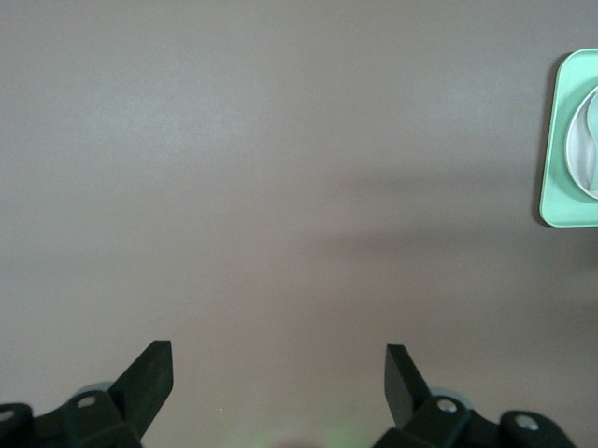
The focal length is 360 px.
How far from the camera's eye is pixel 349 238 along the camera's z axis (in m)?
0.58

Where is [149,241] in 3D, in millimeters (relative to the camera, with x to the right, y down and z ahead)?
(-244, 21, 576)

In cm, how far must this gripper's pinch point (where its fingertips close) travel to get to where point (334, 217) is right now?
42.4

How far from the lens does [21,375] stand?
24.31 inches

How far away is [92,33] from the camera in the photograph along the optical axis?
1.675ft

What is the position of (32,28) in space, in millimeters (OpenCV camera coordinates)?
(-380, -281, 507)

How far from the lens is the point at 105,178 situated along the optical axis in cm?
55.4

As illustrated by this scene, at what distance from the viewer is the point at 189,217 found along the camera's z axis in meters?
0.57

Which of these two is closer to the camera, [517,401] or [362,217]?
[362,217]

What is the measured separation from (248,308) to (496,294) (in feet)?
1.38

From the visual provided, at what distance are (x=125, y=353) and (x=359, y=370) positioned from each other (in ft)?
1.32

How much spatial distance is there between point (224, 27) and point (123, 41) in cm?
14.6

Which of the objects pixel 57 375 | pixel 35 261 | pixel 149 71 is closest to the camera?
pixel 149 71

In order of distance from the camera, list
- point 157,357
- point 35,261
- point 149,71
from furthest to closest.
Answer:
point 35,261 → point 149,71 → point 157,357

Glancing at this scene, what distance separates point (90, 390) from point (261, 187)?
18.33 inches

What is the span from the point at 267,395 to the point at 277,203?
34.3cm

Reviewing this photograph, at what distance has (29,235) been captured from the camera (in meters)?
0.57

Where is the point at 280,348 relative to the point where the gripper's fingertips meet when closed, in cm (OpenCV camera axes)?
(-2.6, 14.5, 45.6)

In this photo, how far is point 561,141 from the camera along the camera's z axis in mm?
559

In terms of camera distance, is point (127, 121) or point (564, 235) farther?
point (564, 235)

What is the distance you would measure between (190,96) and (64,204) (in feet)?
0.85

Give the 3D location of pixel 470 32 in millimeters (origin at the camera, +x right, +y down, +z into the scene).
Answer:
(246, -287, 525)

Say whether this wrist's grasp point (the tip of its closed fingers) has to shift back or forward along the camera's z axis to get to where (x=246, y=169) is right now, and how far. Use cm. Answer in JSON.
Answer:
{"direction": "forward", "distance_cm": 39.3}

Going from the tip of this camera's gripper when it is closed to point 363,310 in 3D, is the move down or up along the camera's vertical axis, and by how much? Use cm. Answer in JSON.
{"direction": "down", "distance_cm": 7.7}

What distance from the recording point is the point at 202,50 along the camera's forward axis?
52.0cm

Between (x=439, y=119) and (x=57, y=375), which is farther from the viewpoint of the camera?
(x=57, y=375)

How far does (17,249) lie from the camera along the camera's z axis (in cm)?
57.2
